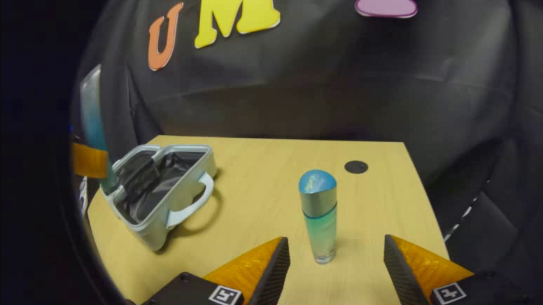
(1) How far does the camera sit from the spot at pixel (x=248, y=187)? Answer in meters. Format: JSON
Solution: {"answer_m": 0.503}
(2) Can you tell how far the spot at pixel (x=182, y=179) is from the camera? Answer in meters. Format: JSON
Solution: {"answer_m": 0.429}
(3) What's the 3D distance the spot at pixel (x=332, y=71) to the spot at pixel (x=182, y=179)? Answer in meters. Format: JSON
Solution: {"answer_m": 0.513}
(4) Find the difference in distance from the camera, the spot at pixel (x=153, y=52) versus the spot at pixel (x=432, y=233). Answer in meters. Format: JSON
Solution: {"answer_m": 0.542}
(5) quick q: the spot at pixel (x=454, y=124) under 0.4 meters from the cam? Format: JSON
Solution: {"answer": false}
